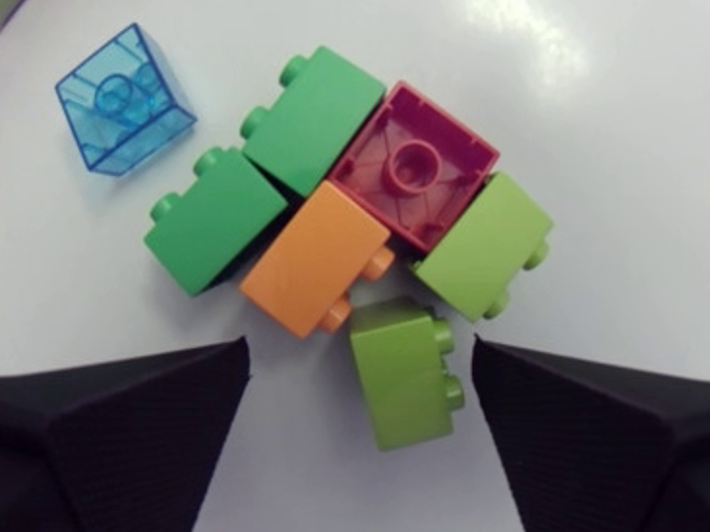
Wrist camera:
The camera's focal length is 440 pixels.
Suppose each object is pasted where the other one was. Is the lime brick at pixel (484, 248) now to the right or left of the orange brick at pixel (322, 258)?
left
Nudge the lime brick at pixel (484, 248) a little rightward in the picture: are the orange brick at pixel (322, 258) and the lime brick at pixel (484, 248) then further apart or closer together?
further apart
